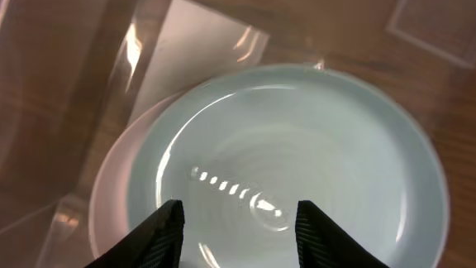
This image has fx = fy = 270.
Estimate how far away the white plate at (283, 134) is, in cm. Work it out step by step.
True span ≈ 22.9 cm
Edges: (133, 166), (440, 166)
Span in pixels = 440 − 133 = 307 px
Depth = focal length × true span / span in pixels = 270 × 22.9 / 307 = 20.1 cm
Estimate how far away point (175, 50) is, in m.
0.193
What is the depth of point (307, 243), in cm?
7.9
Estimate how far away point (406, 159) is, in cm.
19.8
